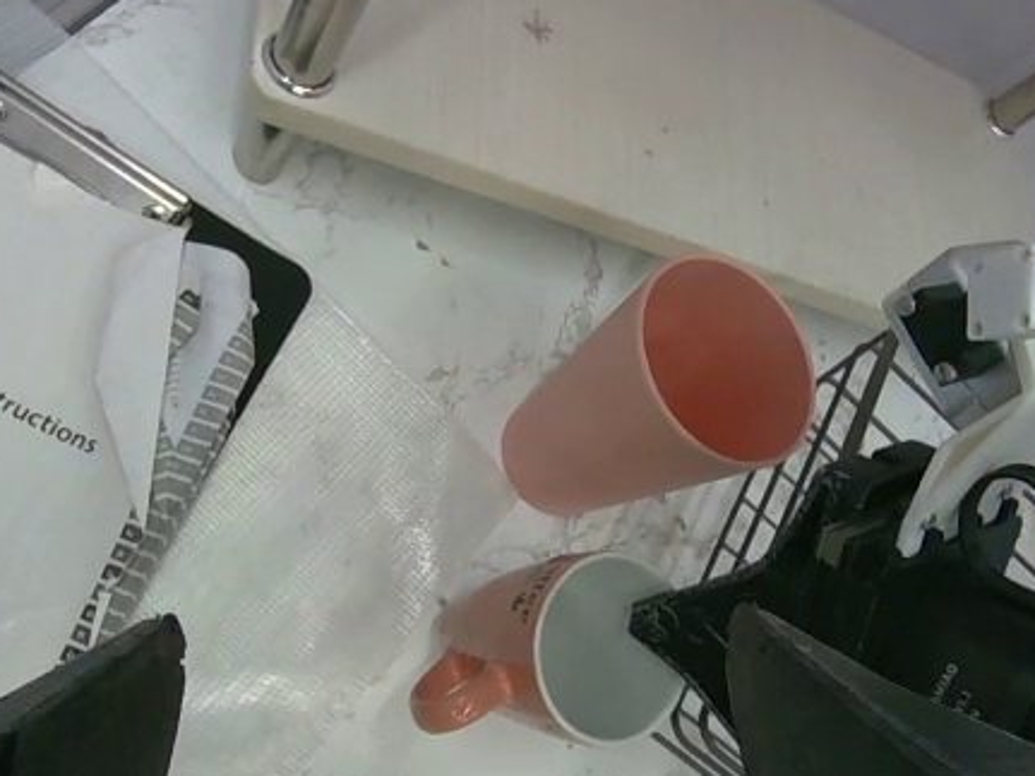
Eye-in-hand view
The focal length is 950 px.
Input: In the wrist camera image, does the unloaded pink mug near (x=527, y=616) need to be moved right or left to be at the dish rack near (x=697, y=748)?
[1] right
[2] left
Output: 1
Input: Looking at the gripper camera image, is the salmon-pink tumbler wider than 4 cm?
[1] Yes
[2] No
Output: 1
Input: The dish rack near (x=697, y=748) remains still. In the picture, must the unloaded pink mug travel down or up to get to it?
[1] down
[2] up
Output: 1
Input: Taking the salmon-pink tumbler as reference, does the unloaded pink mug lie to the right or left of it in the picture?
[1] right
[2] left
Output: 2
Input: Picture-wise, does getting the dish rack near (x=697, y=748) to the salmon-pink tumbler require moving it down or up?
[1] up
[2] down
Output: 1
